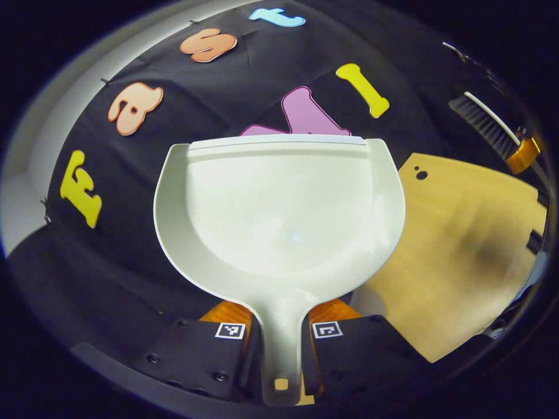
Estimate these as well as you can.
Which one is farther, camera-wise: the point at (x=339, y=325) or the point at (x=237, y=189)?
The point at (x=237, y=189).
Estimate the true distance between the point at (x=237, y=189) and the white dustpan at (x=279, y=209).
roughly 3.7 centimetres
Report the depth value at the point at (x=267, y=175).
Approximately 14.2 centimetres.
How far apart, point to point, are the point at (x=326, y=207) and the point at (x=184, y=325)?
Around 12.7 centimetres, point to point.
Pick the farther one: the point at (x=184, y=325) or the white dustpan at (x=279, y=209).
Farther: the white dustpan at (x=279, y=209)
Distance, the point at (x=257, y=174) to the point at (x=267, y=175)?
Just about 0.8 centimetres.
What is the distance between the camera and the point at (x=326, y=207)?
It's roughly 13.8 centimetres from the lens.
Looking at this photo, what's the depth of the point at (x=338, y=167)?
14.3 centimetres, roughly.
